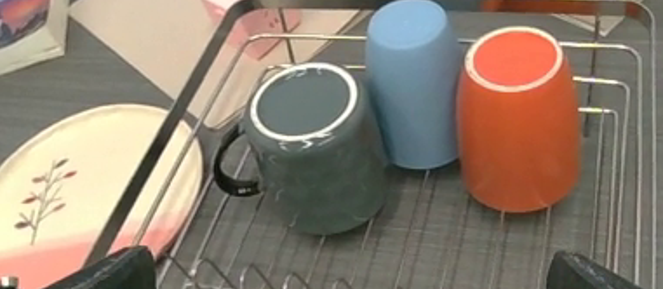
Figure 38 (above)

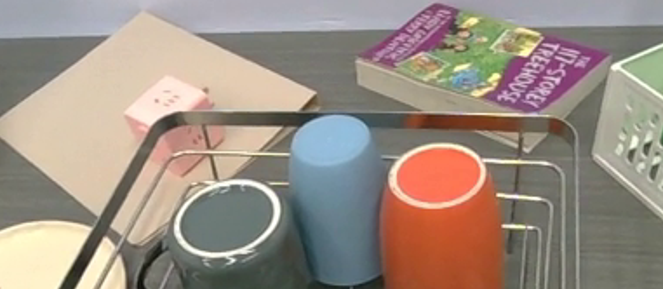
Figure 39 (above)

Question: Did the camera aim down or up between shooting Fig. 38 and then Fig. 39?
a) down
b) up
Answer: b

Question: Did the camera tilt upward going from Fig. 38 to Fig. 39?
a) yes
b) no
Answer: a

